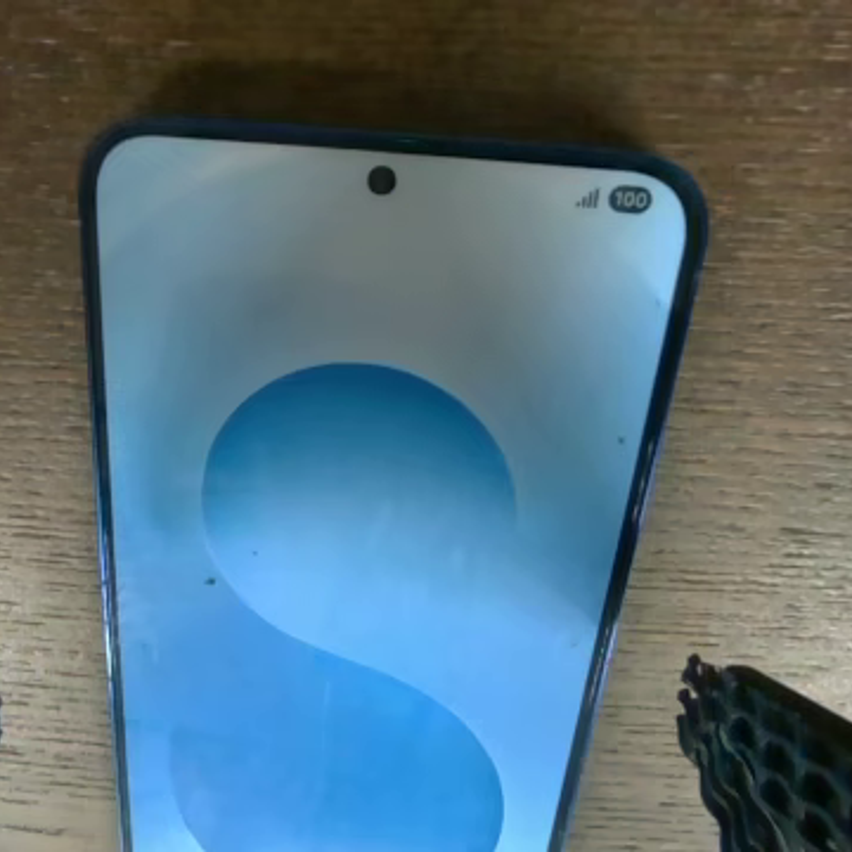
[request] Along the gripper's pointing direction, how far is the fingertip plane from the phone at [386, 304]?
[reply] Roughly 2.5 centimeters.
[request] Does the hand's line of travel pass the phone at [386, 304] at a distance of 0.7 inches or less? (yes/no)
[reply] No.
